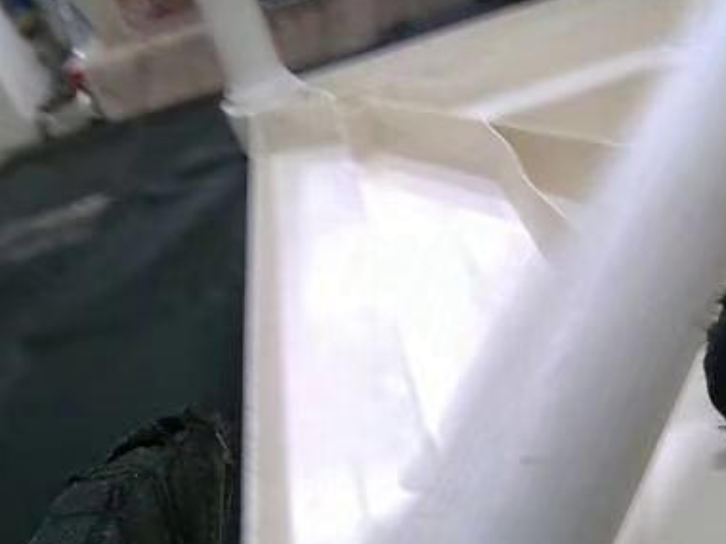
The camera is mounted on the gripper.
Point (272, 541) sits 18.5cm from the camera.
The depth at point (174, 428) is 9.9cm.
The picture puts point (612, 365) at a depth of 9.3cm.
In this photo, of point (333, 210) and point (287, 441), the more distant one is point (333, 210).
Looking at point (505, 485) and point (371, 447), what sits nearer the lens is point (505, 485).
